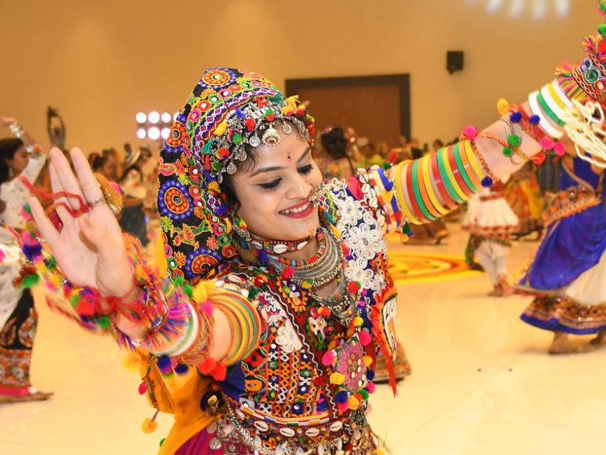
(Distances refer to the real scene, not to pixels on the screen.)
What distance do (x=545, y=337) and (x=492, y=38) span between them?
12.3m

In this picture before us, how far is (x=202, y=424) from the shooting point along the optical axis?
1.78m

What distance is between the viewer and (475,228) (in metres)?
8.68

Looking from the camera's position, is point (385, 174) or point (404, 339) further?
point (404, 339)

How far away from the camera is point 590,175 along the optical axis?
6157 mm

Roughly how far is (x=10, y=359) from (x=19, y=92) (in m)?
17.0

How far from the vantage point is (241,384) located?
5.63 feet

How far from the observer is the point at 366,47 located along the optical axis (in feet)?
62.5

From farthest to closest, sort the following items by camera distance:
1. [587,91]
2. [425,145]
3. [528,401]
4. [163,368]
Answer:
[425,145] > [528,401] > [587,91] > [163,368]

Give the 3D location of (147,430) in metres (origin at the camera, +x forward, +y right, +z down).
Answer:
(1.85, -0.27, 0.35)

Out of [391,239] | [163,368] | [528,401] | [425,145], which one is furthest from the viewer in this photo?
[425,145]

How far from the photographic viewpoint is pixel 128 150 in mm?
16256

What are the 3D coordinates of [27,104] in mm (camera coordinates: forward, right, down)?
(21465, -5337, -2385)

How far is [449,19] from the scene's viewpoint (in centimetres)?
1851

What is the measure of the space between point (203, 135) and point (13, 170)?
13.0ft

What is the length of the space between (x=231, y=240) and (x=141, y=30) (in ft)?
63.1

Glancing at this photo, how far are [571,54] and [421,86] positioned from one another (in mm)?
2647

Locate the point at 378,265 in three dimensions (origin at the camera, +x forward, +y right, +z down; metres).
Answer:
(1.83, 0.13, 0.07)

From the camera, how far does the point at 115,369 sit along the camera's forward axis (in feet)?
20.4

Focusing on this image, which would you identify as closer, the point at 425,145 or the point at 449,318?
the point at 449,318

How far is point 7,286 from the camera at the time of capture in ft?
17.3

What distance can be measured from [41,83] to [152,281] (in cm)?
2075

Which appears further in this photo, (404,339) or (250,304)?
(404,339)
